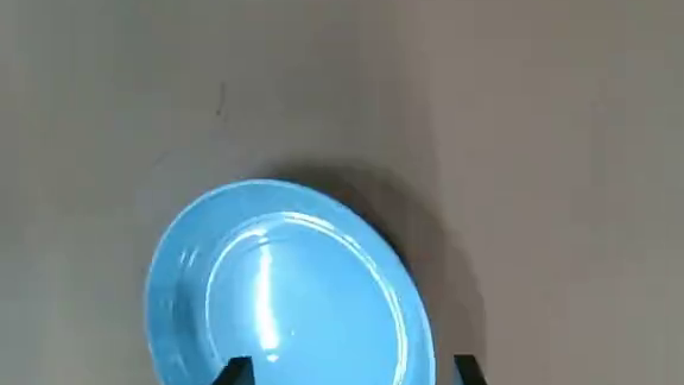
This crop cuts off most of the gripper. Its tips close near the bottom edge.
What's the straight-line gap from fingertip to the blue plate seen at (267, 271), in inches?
5.9
